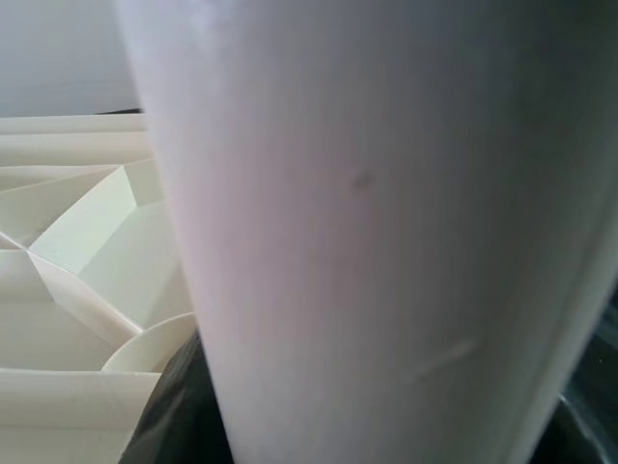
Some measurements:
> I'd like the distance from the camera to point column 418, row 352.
About 5.8 cm from the camera.
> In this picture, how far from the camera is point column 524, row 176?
5.1 cm.
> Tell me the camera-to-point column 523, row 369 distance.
That's 6.4 cm.
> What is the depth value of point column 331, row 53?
Looks like 4.6 cm.
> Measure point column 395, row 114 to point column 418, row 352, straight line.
About 3.5 cm, straight-line.
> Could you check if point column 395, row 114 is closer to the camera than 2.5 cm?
no
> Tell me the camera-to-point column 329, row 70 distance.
It's 4.7 cm away.
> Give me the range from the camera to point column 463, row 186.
About 5.0 cm.
